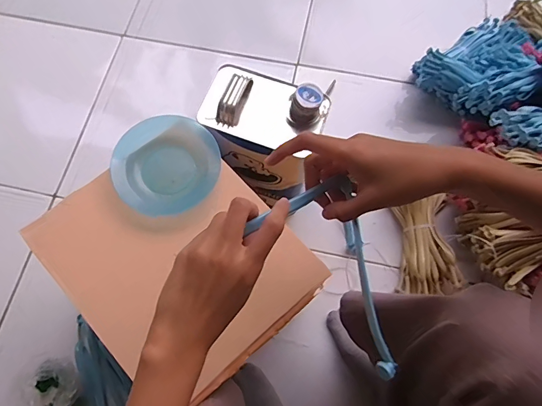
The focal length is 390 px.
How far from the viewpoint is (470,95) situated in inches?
27.26

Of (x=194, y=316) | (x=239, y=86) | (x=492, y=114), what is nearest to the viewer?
(x=194, y=316)

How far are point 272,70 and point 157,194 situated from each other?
49.1 centimetres

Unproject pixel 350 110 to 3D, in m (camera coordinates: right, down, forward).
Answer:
(0.172, -0.203, 0.859)

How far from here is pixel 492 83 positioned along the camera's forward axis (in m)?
0.676

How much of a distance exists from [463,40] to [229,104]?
1.895 feet

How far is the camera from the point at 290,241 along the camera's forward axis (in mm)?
453

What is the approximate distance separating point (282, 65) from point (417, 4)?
1.530 feet

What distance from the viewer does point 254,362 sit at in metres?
0.618

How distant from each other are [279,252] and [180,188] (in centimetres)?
14.5

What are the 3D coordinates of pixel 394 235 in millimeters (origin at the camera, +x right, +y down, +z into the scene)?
(218, 57, 697)

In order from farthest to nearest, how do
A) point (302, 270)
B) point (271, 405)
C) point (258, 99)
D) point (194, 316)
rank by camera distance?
point (258, 99) → point (271, 405) → point (302, 270) → point (194, 316)

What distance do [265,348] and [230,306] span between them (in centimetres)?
37.8

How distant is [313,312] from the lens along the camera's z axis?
659 mm

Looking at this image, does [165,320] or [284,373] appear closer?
[165,320]

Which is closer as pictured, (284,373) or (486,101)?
(284,373)

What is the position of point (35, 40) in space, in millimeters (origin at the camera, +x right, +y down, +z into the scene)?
(-568, -391, 906)

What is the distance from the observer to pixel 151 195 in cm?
46.3

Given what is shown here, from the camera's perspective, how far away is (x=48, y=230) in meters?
0.452

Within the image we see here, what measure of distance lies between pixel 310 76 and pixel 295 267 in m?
0.505

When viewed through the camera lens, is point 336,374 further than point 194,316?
Yes

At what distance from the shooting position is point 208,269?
28.3cm

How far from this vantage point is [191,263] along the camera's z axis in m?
0.292
